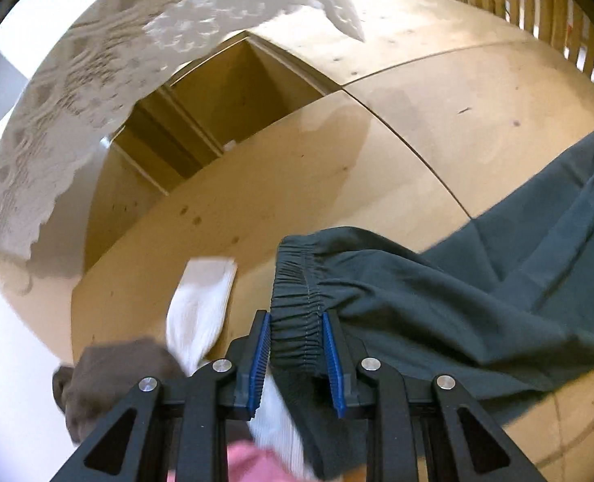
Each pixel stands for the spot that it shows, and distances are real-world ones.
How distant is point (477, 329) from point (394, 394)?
0.108m

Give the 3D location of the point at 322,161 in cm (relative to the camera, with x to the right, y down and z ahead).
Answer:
(2.8, -8.7, 26.4)

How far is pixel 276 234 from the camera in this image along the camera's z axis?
0.786ft

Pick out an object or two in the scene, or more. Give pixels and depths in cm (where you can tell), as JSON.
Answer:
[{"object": "white sock", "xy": [203, 301], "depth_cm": 21.6}, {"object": "bench", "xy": [382, 171], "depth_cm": 23.8}, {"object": "brown garment", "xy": [114, 378]}]

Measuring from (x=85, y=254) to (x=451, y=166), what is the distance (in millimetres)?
795

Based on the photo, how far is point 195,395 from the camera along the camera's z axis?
5.9cm

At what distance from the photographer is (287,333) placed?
12.1 centimetres

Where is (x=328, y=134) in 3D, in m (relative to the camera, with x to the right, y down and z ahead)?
(0.038, -0.128, 0.278)

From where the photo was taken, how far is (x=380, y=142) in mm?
251

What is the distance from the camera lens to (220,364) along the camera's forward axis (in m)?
0.075

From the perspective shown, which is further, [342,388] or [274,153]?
[274,153]

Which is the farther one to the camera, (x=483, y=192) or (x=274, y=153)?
(x=274, y=153)

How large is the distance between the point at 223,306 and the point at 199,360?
5.4 cm

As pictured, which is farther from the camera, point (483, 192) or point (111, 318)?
point (111, 318)

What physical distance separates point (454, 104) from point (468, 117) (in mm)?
29

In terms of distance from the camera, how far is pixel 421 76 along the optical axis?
277 millimetres

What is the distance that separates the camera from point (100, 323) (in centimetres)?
29.2

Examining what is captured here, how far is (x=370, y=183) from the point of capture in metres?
0.237
